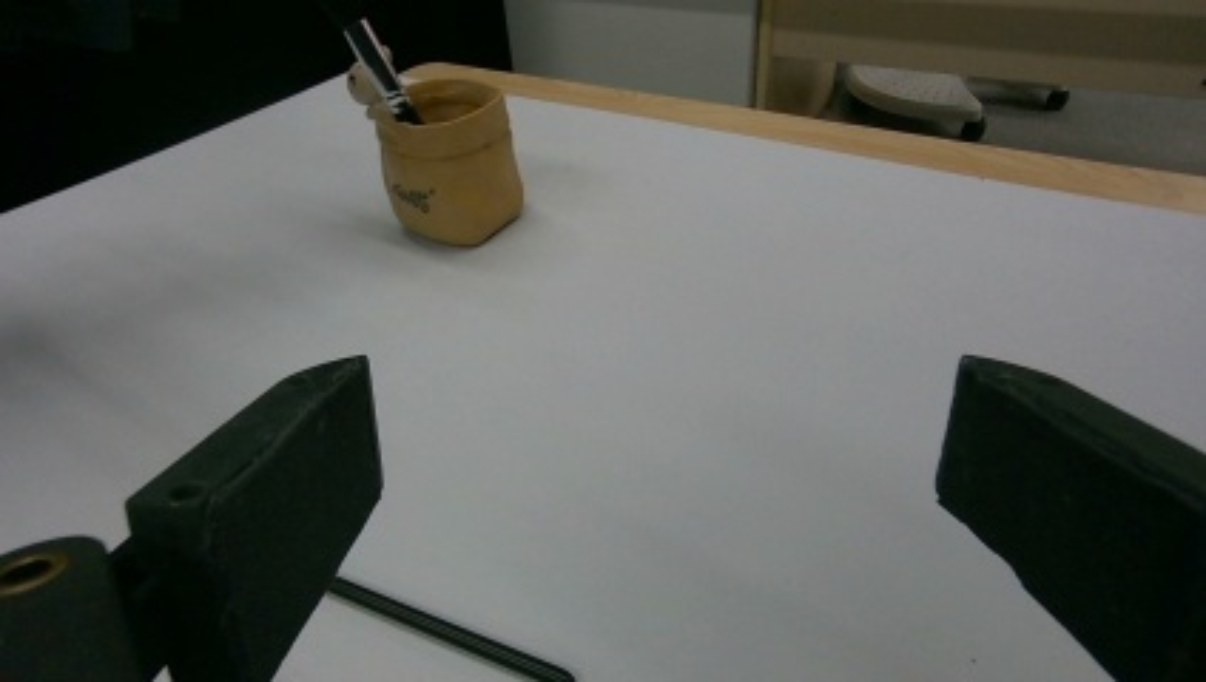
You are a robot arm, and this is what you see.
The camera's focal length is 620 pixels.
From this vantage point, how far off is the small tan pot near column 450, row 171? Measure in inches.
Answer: 13.3 inches
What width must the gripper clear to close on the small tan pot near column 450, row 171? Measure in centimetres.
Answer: 7.6 centimetres
